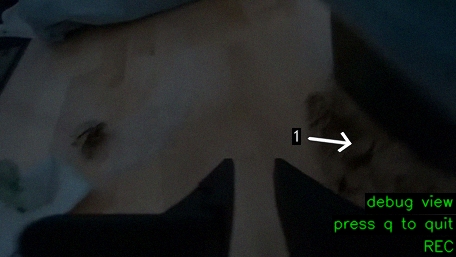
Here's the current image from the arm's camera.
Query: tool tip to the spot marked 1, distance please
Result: 102 mm.
